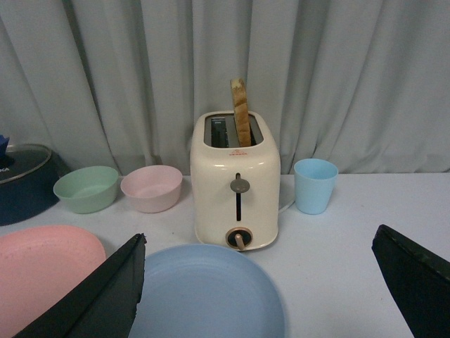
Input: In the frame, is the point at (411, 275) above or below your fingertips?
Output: In the frame, the point at (411, 275) is below the fingertips.
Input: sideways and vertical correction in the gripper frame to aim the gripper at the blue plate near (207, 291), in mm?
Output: Shift 32 millimeters left and 255 millimeters down.
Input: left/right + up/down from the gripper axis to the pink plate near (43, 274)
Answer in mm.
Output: Move 273 millimeters left and 260 millimeters down.
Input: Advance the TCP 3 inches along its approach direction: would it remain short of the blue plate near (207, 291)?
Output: Yes
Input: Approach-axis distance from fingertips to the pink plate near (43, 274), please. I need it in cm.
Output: 19.7 centimeters along the approach axis.
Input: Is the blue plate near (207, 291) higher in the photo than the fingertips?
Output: No.
